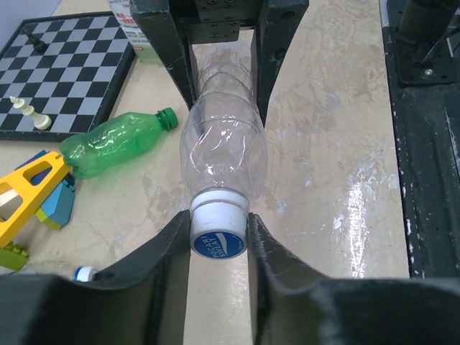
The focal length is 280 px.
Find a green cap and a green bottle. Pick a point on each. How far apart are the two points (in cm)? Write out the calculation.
Green cap: pixel (167, 116), depth: about 40.8 cm
Green bottle: pixel (130, 134), depth: about 38.4 cm
Gap in the image plane: about 5.4 cm
Depth gap = 40.8 - 38.4 = 2.4 cm
Distance = sqrt(gap in the image plane^2 + depth gap^2) = sqrt(5.4^2 + 2.4^2) = 5.9 cm
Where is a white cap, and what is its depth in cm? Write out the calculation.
Position in the image: (219, 210)
Edges: (218, 258), (220, 189)
Apparent span = sqrt((220 - 218)^2 + (258 - 189)^2) = 69 px
Physical span: about 3.5 cm
Distance = focal length * physical span / apparent span = 280 * 3.5 / 69 = 14.2 cm
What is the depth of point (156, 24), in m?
0.153
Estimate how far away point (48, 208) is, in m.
0.362
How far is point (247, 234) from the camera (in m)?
0.135
